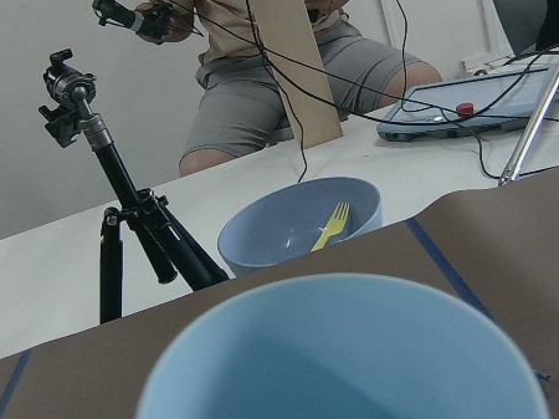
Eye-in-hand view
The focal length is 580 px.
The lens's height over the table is 10.9 inches.
